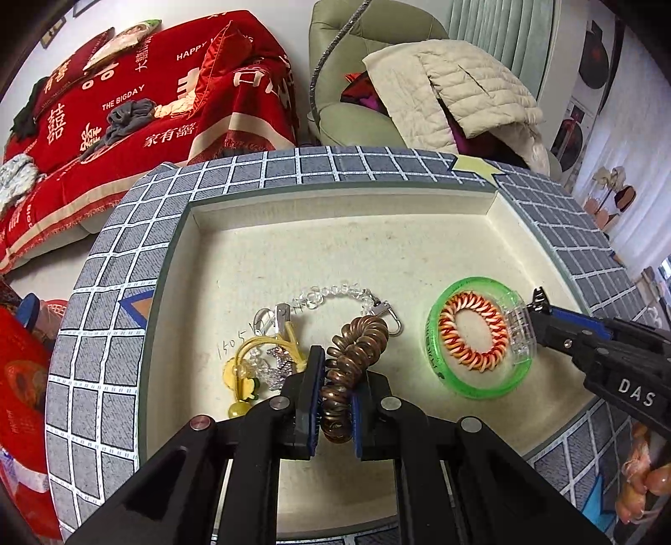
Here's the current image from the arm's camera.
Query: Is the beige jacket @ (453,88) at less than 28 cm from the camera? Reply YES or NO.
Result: NO
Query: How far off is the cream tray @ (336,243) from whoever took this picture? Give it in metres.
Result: 0.194 m
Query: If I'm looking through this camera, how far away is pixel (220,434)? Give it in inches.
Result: 2.6 in
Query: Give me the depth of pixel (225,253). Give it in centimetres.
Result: 18.4 cm
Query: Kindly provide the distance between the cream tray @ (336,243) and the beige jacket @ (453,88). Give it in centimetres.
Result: 54.1 cm
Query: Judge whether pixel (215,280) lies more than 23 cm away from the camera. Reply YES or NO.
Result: NO
